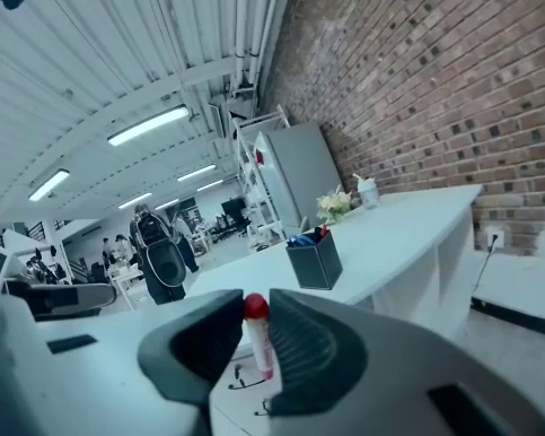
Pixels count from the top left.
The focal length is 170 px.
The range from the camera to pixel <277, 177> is 1.39 meters.
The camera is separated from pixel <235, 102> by 2.21 meters.
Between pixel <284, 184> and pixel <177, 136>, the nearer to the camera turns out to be pixel <284, 184>.
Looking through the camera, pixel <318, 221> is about 1.42 meters away.
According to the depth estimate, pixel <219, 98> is 2.21 meters from the camera.
